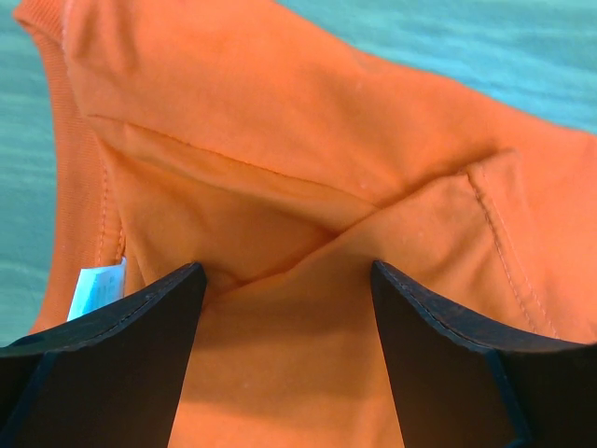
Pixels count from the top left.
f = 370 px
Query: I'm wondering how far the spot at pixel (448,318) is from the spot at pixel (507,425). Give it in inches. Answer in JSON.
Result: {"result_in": 1.2}
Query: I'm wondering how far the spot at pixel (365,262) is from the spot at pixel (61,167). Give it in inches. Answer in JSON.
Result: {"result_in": 5.0}
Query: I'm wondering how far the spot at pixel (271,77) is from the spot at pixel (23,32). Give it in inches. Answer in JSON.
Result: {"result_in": 3.7}
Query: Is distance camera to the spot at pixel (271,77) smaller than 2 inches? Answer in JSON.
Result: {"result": false}
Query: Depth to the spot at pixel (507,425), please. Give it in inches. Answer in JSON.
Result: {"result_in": 2.3}
